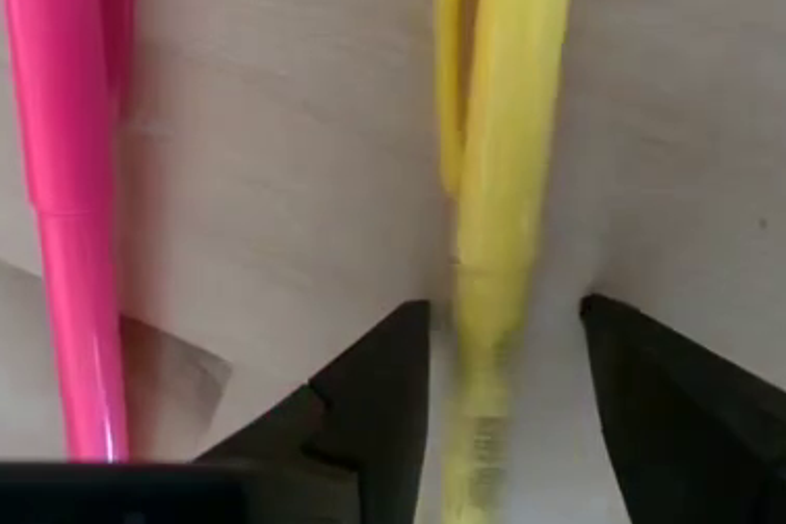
1. Would turning the camera right swing it away from or toward the pink pen at pixel 57,123? Answer in JSON.
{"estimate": "away from"}
2. If a wiper moved leftward across the whole photo, which would it pass later, the yellow pen at pixel 502,144 or the pink pen at pixel 57,123? Answer in JSON.
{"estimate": "the pink pen"}
